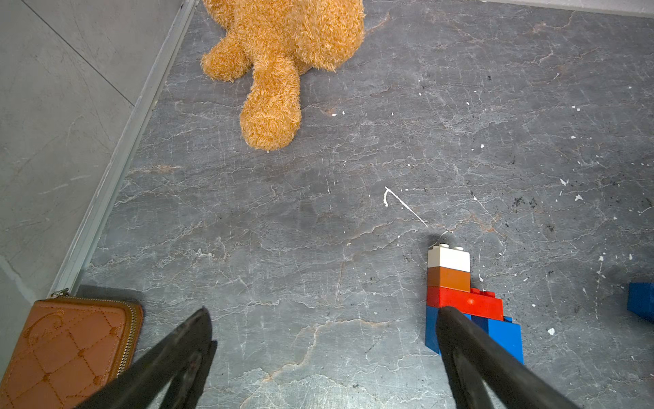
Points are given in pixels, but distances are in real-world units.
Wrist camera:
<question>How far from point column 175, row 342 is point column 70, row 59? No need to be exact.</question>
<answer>414 mm</answer>
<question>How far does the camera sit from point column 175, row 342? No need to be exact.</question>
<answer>74 mm</answer>
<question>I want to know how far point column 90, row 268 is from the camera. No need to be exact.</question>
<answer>267 mm</answer>
